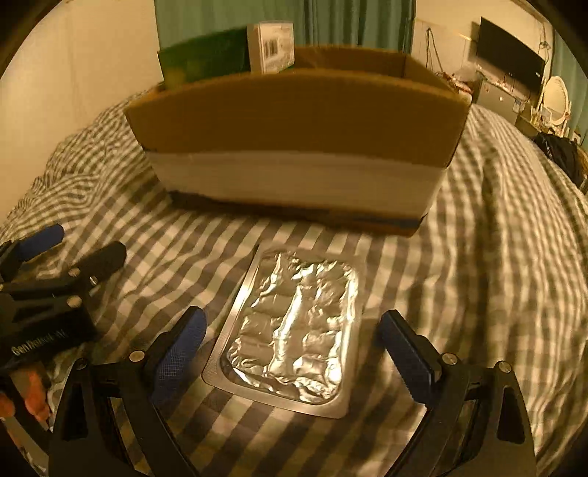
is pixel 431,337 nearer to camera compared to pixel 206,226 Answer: yes
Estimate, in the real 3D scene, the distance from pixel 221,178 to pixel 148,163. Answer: 0.155 m
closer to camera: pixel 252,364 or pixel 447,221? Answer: pixel 252,364
